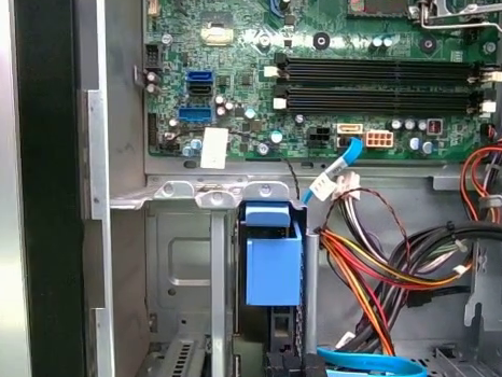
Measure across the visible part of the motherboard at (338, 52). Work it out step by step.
True size ~ 24.1 cm
Endpoints: (144, 52), (497, 52)
Size in pixels = 497 - 144 = 353 px
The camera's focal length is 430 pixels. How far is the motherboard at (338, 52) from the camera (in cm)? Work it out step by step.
Distance = focal length * true size / size in pixels = 430 * 24.1 / 353 = 29.4 cm
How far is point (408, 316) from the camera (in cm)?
32.8
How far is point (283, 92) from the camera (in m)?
0.273
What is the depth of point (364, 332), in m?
0.252
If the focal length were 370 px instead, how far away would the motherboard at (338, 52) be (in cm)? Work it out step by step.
Distance = focal length * true size / size in pixels = 370 * 24.1 / 353 = 25.3 cm
